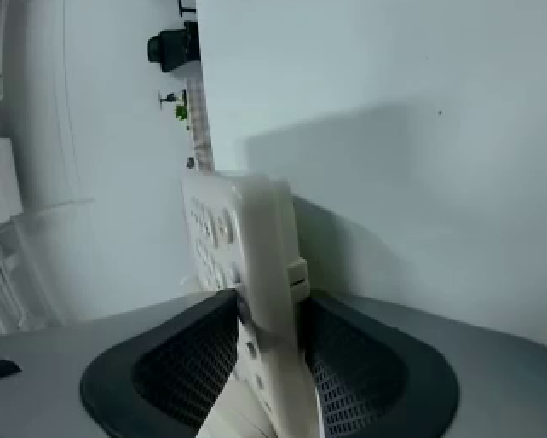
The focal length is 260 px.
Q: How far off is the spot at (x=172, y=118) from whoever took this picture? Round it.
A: 2.42 metres
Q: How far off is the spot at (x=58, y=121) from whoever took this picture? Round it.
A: 2.06 metres
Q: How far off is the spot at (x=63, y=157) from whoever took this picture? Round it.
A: 2.18 metres
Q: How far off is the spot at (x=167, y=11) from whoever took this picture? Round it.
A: 2.05 metres
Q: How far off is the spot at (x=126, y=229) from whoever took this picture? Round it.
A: 2.60 metres
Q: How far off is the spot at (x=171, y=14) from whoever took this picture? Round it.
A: 2.08 metres
